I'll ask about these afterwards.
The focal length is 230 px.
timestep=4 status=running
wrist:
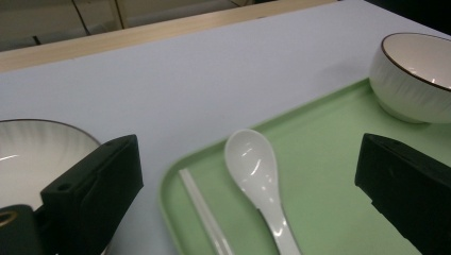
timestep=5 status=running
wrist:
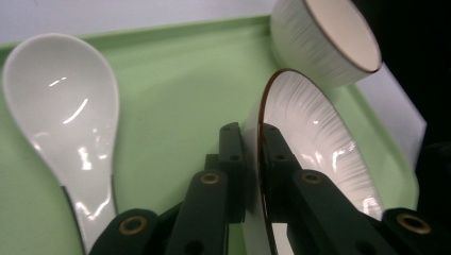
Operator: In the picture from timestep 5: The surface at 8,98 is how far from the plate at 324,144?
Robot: They're about 20.8 cm apart.
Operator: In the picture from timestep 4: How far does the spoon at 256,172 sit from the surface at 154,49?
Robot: ~23.6 cm
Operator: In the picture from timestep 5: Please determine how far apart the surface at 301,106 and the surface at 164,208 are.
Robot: Close to 12.6 cm.
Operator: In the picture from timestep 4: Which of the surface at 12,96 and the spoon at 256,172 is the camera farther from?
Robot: The surface at 12,96 is the more distant one.
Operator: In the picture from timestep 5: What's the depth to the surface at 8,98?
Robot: Maybe 9.3 cm.
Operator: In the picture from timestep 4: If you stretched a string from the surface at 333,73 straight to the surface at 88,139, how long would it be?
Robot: My estimate is 30.5 cm.
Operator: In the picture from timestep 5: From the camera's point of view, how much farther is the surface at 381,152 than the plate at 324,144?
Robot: 9.3 cm more distance.
